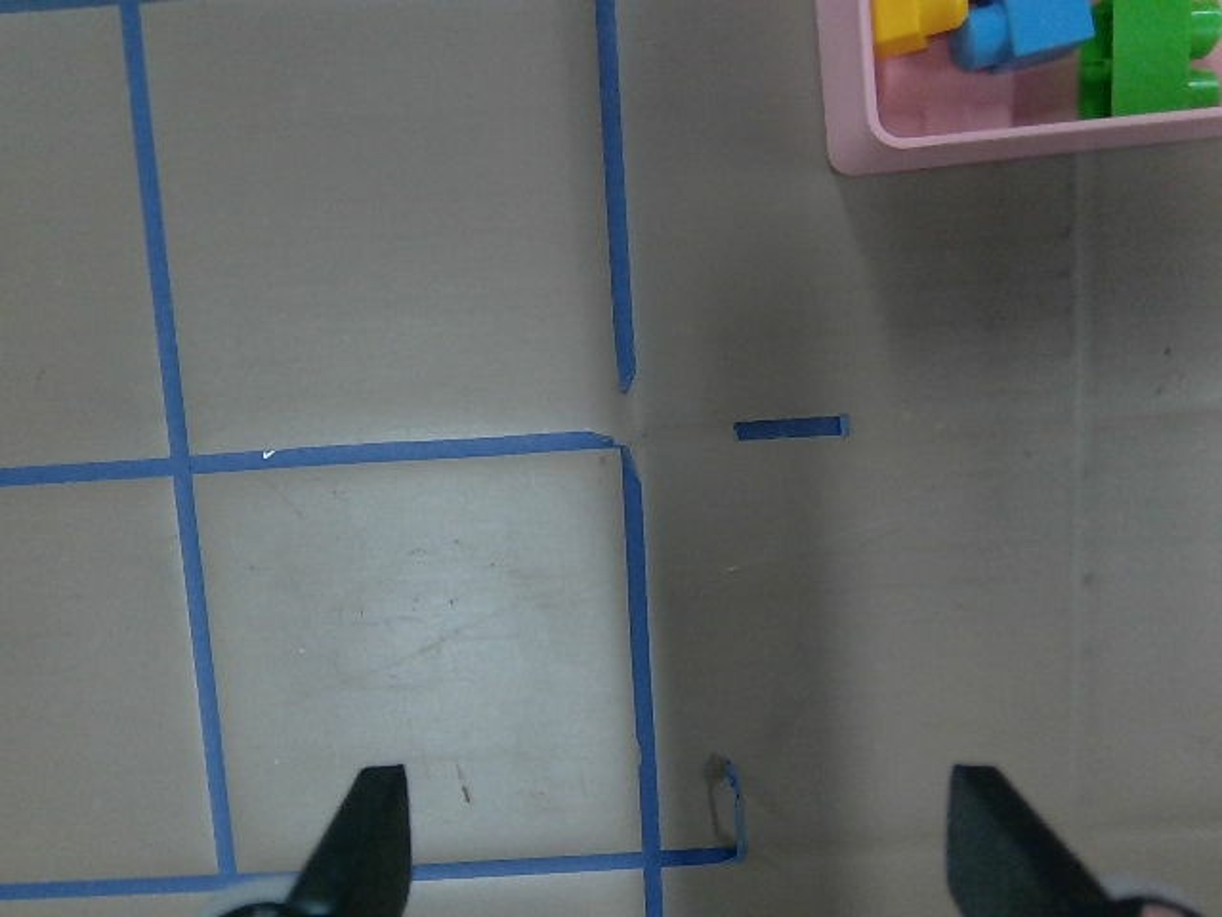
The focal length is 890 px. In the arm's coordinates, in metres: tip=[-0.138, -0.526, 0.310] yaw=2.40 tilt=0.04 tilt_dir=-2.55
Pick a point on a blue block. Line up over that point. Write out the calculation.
Blue block: at (1003, 33)
Going straight down, the gripper lands at: (638, 525)
Gap right in the picture ~ 0.175 m
Gap up in the picture ~ 0.238 m
Picture right, in the arm's axes = (cos(yaw), sin(yaw)) = (cos(2.40), sin(2.40)) = (-0.737, 0.675)
Picture up, in the arm's axes = (-sin(yaw), cos(yaw)) = (-0.675, -0.737)
Move = gap right * picture right + gap up * picture up = 0.175 * (-0.737, 0.675) + 0.238 * (-0.675, -0.737) = (-0.290, -0.057) m
New position = tip + move = (-0.138, -0.526) + (-0.290, -0.057) = (-0.428, -0.583) m
Length of the move = sqrt((-0.290)**2 + (-0.057)**2) = 0.296 m
Lined up already (within 0.02 m)? 0.296 >= 0.02, so no
